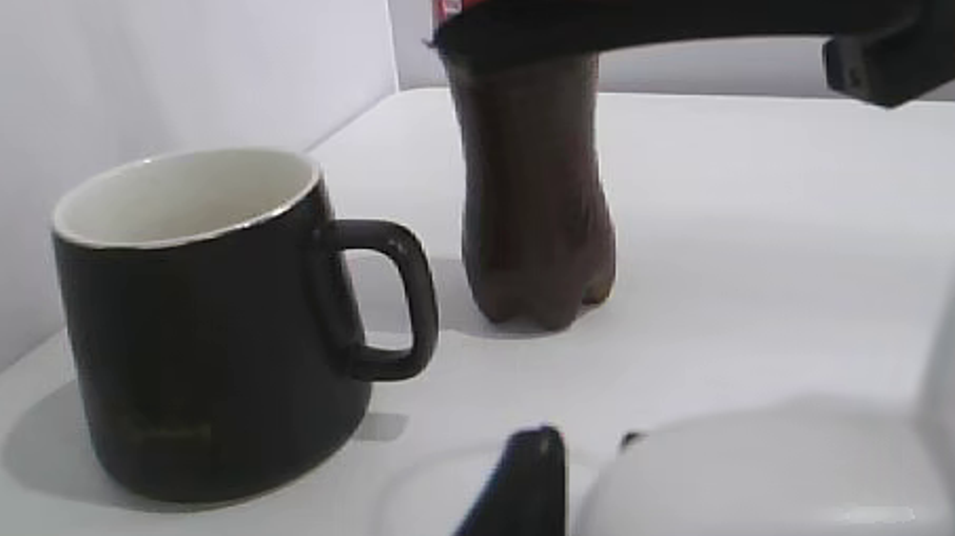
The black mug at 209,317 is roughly 109mm across.
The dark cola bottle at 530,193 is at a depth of 387mm.
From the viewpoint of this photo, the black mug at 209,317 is 304mm away.
